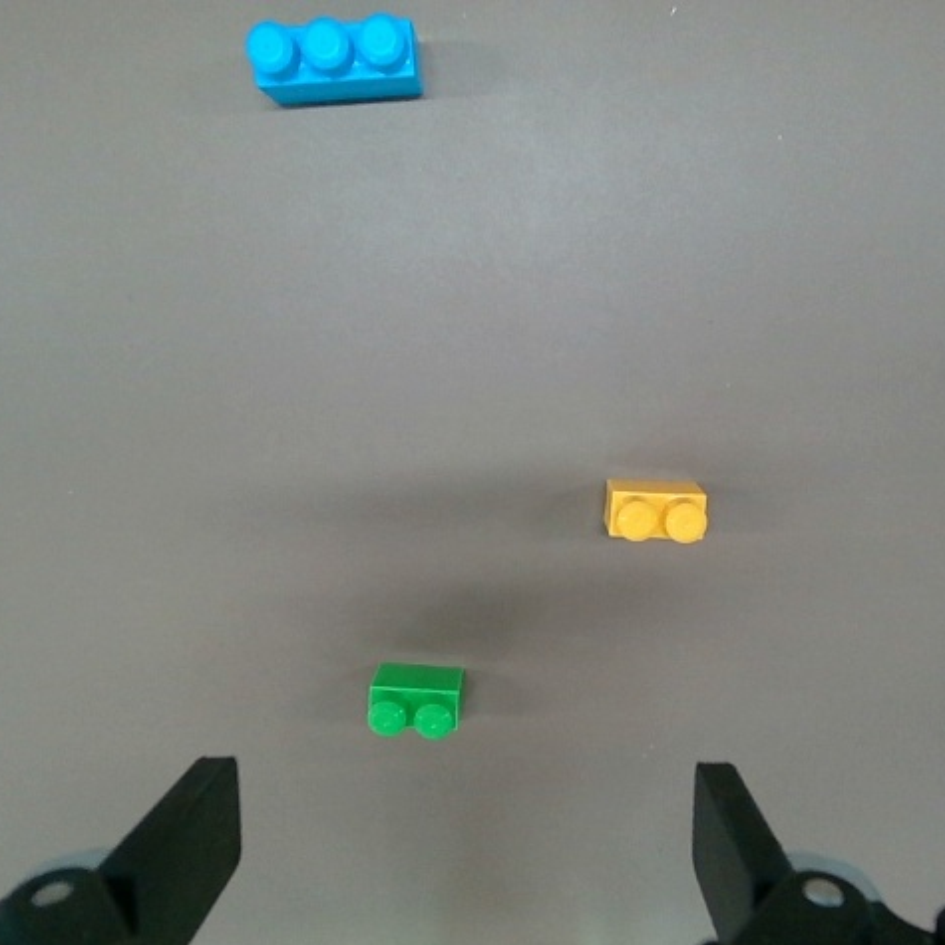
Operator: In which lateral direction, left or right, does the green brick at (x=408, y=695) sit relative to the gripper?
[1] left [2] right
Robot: [1] left
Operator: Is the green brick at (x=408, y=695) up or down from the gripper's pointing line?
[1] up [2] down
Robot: [2] down
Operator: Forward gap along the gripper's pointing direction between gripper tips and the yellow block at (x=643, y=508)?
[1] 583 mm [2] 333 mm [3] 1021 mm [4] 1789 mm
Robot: [2] 333 mm
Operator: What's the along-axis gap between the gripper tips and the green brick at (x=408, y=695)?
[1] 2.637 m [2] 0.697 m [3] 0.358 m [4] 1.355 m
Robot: [3] 0.358 m
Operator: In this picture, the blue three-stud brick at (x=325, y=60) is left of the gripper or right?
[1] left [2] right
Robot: [1] left
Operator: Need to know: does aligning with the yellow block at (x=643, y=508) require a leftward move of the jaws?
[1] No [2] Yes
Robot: [1] No
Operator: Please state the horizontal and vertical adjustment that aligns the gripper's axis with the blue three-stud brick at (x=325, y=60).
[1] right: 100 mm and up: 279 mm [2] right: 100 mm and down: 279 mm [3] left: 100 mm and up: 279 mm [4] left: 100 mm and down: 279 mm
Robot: [3] left: 100 mm and up: 279 mm
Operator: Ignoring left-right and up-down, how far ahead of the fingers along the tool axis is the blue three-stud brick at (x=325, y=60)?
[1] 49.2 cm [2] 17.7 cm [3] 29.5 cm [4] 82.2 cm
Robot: [3] 29.5 cm
